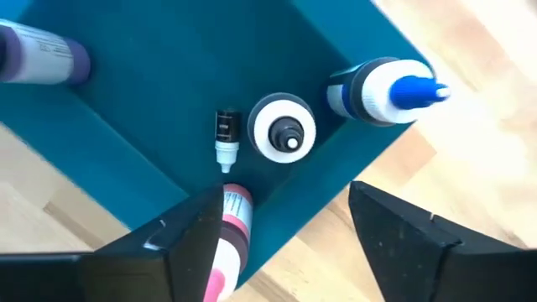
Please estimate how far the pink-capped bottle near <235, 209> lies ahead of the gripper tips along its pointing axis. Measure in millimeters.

57

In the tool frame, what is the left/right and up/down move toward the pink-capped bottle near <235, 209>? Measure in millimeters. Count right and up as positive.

(-31, -42)

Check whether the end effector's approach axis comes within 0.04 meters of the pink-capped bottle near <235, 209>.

No

